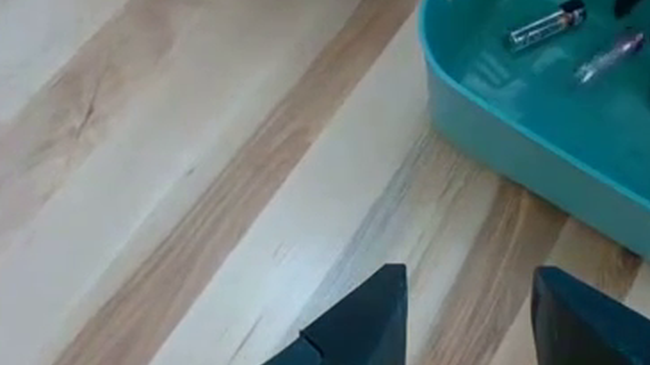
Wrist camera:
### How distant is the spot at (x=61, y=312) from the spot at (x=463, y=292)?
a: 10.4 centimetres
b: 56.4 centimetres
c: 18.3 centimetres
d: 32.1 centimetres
c

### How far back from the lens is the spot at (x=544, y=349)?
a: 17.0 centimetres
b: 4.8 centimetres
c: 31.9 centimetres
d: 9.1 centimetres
d

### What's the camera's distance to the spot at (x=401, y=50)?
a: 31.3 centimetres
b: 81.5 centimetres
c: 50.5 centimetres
a

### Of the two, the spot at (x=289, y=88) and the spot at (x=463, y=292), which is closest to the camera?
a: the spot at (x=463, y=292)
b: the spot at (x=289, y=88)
a

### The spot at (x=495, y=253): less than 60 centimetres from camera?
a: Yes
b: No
a

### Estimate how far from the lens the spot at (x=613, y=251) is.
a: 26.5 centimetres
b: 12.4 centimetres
a

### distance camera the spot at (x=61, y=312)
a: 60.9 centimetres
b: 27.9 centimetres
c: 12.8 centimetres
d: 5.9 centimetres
b

